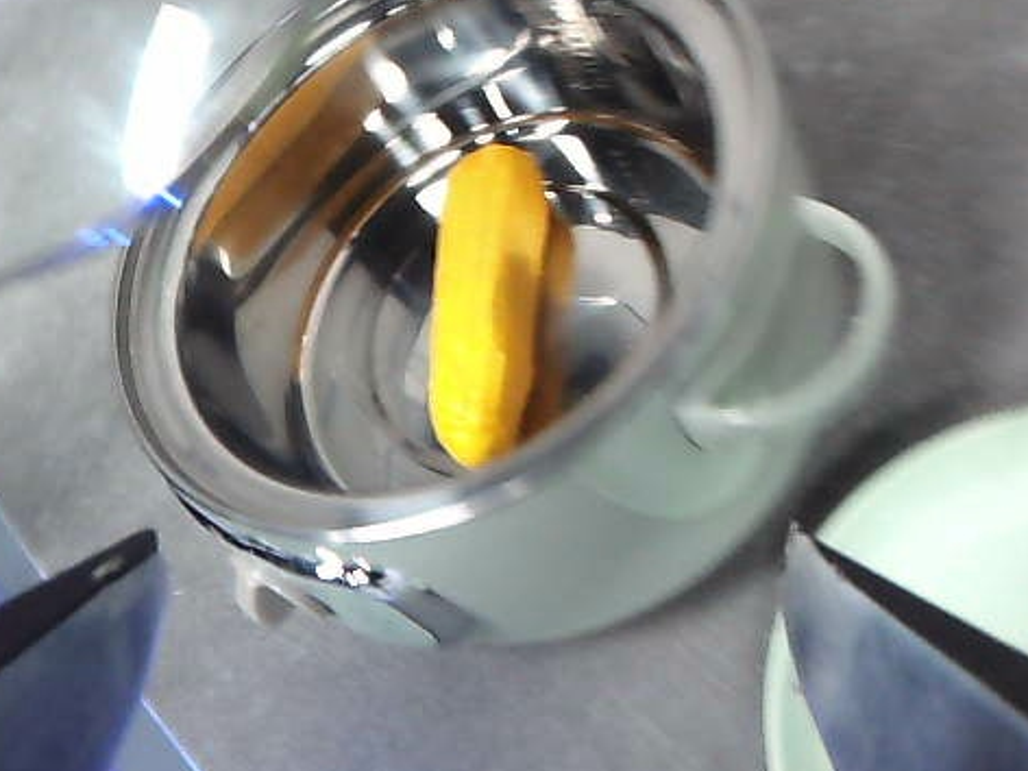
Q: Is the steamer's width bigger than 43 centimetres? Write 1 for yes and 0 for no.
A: 0
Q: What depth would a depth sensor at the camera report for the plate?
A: 32.4 centimetres.
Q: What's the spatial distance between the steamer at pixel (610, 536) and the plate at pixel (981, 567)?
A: 12.9 centimetres.
